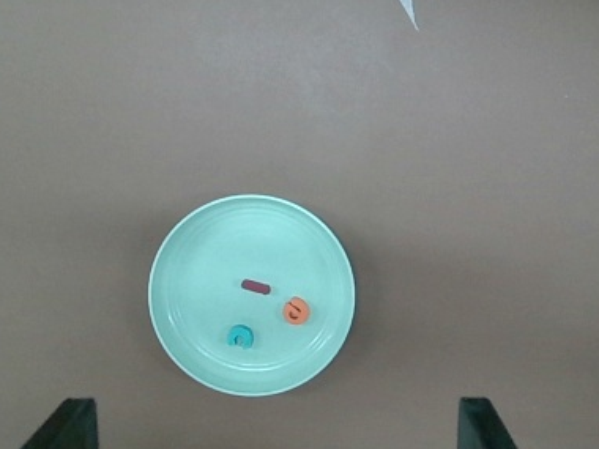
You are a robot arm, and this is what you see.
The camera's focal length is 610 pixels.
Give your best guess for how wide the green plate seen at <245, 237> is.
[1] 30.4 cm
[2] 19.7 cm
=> [2] 19.7 cm
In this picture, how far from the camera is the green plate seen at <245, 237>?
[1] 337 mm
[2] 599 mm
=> [2] 599 mm
